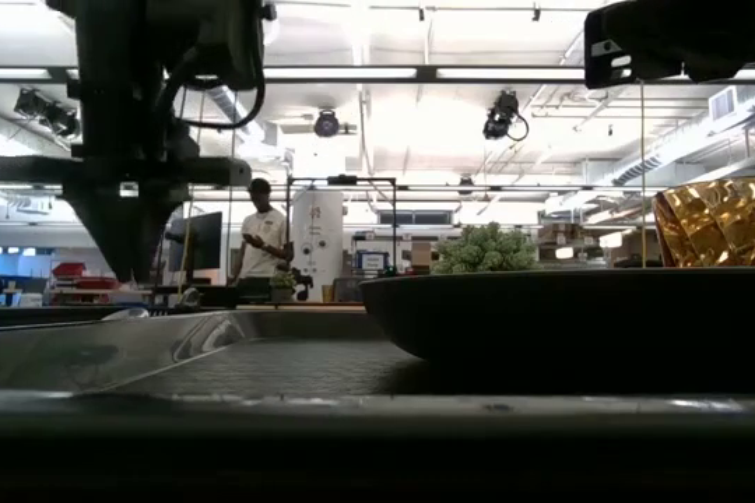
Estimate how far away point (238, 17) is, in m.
0.305
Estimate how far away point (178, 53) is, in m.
0.311
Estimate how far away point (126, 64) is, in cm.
31.9
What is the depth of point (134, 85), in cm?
31.8
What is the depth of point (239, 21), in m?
0.308
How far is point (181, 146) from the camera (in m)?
0.374
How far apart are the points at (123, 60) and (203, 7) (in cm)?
7.2
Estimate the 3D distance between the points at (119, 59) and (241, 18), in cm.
9.0
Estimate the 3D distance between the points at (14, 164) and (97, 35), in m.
0.110
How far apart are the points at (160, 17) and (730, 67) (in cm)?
34.6
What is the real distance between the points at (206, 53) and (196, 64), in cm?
1.5
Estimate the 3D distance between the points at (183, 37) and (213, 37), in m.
0.021
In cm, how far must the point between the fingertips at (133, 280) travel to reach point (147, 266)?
1.7
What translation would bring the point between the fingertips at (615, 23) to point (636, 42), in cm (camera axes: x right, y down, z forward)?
1.4, 0.8, 0.5
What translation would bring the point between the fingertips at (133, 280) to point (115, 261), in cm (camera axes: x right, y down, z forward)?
-0.7, -1.5, -1.3
